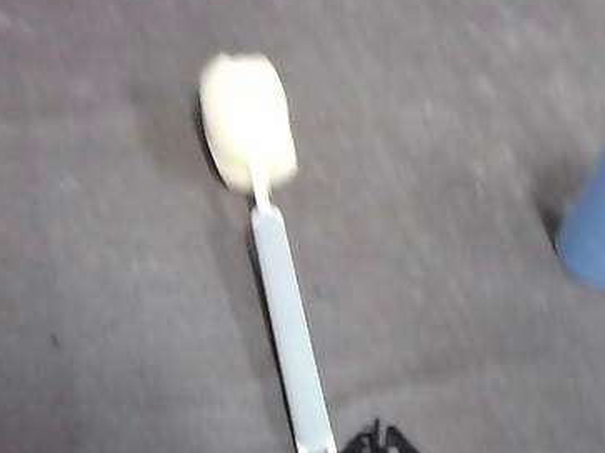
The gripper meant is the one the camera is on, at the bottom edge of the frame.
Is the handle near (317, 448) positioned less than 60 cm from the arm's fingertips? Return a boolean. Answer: true
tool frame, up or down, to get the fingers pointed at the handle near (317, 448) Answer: down
